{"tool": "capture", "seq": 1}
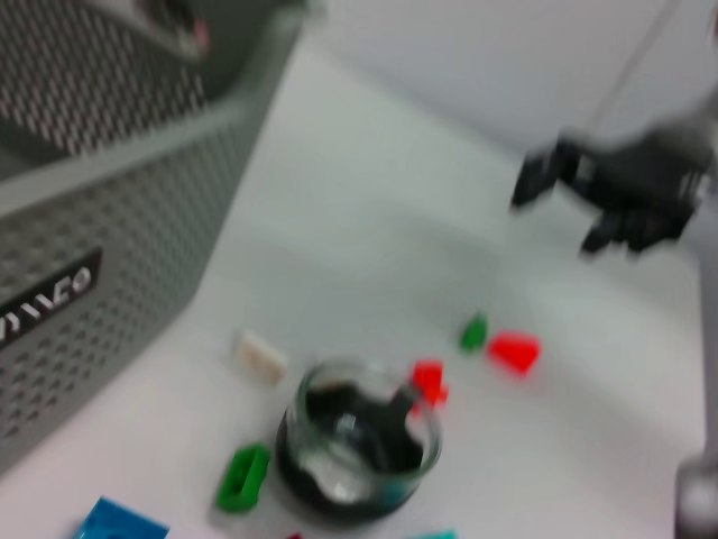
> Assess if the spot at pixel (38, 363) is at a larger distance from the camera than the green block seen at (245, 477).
no
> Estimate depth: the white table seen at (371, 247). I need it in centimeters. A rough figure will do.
54
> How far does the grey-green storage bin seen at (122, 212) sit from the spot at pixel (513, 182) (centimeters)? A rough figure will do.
59
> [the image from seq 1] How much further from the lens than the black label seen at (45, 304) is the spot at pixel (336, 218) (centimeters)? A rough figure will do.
33
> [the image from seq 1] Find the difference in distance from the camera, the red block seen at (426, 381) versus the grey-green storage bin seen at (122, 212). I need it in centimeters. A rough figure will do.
17
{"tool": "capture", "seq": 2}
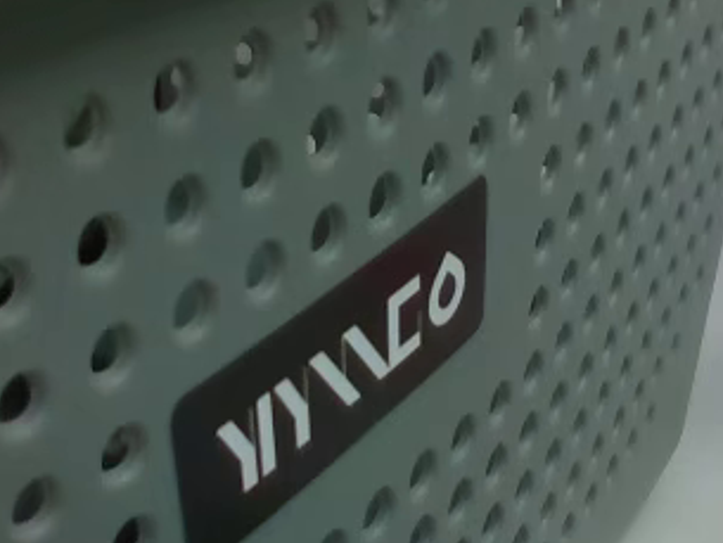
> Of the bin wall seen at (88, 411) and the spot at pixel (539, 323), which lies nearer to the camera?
bin wall seen at (88, 411)
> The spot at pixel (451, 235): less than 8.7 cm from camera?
no
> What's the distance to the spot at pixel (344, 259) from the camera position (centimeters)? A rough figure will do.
15
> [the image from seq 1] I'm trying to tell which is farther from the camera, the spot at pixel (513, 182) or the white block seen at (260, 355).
spot at pixel (513, 182)
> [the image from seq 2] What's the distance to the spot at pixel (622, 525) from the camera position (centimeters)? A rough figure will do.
28
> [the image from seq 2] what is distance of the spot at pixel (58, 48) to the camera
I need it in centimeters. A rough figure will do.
11
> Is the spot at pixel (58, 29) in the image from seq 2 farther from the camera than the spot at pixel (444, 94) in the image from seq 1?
no
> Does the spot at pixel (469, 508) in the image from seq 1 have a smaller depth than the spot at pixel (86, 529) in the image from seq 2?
no
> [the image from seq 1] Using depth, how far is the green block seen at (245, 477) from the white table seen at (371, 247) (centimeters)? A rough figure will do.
26
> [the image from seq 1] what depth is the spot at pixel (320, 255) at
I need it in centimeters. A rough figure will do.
51
